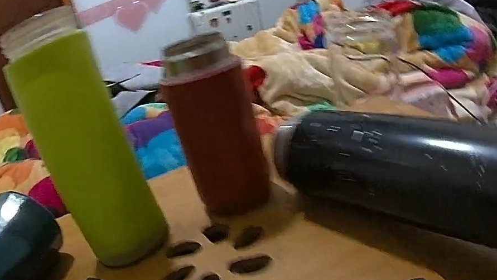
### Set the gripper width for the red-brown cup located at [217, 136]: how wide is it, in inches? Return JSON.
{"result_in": 2.1}

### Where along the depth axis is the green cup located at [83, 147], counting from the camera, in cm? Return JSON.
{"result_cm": 19.4}

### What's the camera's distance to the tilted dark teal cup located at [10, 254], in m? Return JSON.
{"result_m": 0.202}

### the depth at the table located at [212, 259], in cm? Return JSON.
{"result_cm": 22.4}

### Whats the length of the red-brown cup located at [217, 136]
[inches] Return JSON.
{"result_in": 5.2}

